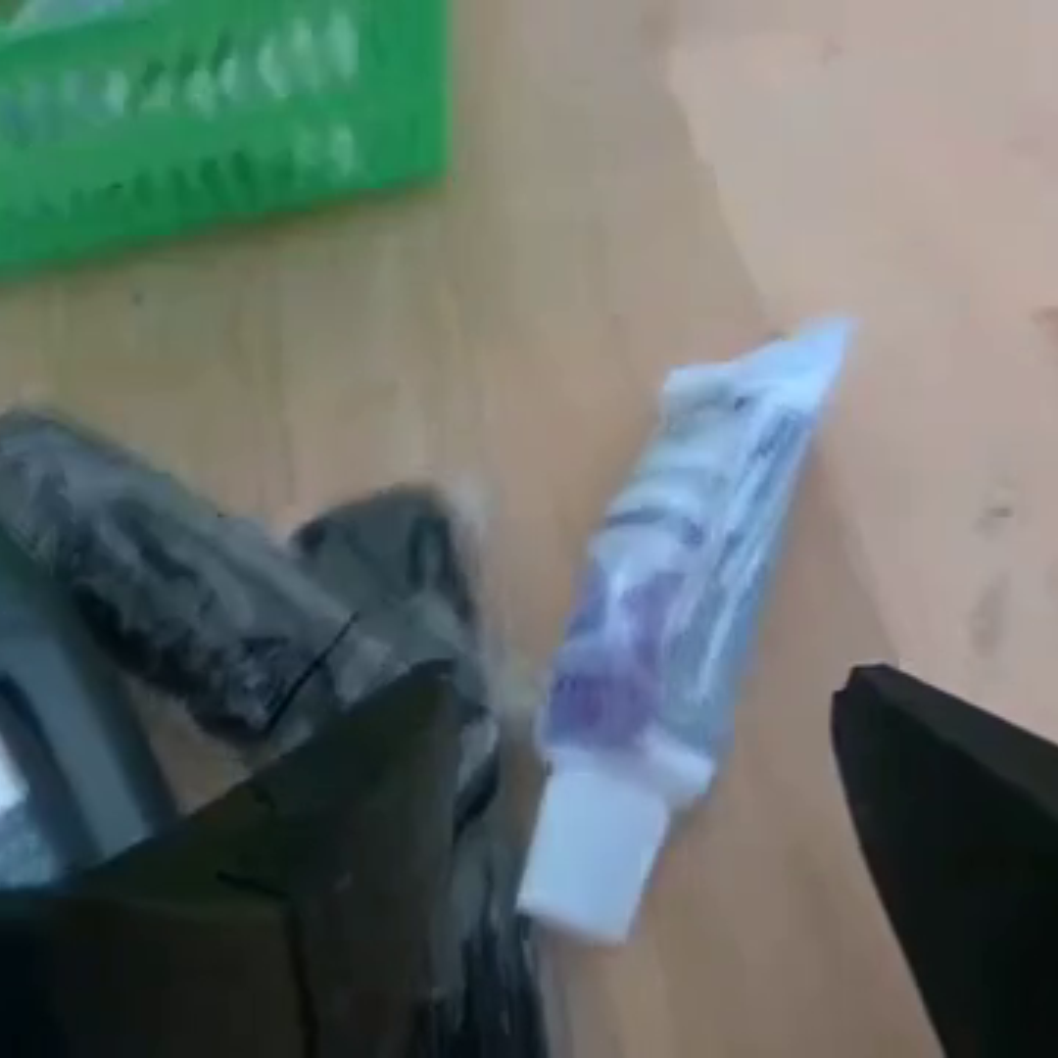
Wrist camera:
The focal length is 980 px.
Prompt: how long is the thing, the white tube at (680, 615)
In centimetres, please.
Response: 9.2cm

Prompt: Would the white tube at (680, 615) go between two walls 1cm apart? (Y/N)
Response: N

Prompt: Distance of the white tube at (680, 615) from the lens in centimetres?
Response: 13.4cm

